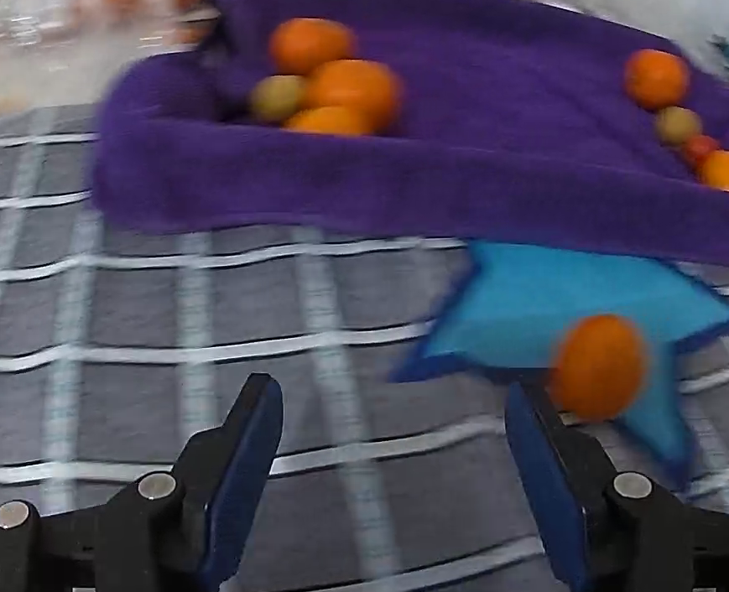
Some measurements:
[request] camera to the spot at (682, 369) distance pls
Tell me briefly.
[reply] It's about 17.1 centimetres away.
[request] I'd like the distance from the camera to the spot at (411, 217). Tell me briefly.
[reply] I'd say 18.8 centimetres.
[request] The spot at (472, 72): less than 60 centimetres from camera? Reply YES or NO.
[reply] YES
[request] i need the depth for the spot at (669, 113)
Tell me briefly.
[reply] It's 25.5 centimetres away.
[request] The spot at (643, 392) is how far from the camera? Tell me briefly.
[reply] Approximately 16.3 centimetres.
